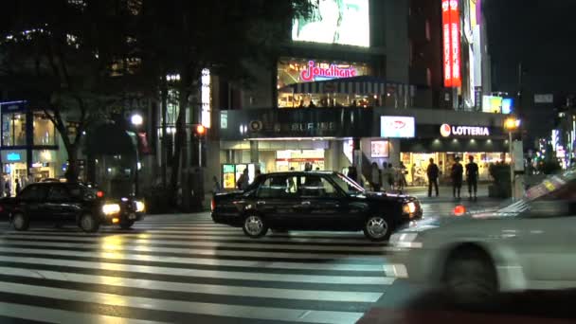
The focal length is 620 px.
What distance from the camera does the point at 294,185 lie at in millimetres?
14070

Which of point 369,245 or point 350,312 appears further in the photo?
point 369,245

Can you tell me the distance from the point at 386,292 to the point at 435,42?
138 feet

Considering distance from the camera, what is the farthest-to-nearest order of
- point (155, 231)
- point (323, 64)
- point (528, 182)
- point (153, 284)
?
1. point (323, 64)
2. point (528, 182)
3. point (155, 231)
4. point (153, 284)

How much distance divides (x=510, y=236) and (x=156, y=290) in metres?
4.89

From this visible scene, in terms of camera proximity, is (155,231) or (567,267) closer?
(567,267)

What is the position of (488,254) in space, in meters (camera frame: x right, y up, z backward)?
(2.17, -1.00, -6.77)

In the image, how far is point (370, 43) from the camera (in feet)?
139

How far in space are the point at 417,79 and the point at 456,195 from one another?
19.8 meters

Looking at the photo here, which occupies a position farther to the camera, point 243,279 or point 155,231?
point 155,231

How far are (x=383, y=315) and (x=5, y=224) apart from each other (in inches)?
707

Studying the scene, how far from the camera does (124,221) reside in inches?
693

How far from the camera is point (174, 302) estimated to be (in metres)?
7.98

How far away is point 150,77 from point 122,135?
13.3 ft

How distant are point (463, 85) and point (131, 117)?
1304 inches

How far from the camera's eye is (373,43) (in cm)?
4234

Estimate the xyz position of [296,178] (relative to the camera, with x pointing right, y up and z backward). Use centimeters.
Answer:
(18, -37, -1409)

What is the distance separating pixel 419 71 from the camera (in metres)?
46.0

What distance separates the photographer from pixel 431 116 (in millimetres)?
39500

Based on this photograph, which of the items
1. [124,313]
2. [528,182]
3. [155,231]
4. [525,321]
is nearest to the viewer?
[525,321]

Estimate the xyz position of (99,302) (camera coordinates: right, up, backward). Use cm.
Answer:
(-246, -183, -812)

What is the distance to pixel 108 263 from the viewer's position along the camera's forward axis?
1142 centimetres

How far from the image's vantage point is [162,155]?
36.7m
